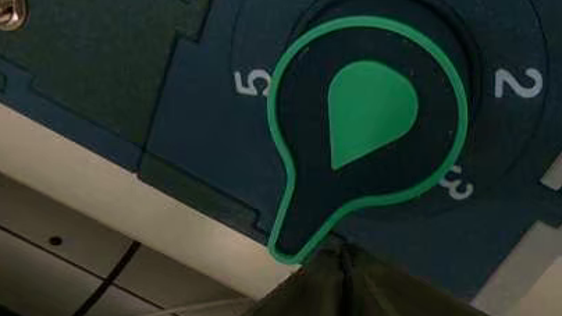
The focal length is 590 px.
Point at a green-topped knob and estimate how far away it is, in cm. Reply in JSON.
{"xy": [367, 128], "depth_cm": 12.1}
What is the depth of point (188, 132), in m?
0.159
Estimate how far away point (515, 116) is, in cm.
13.3
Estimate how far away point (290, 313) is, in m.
0.096
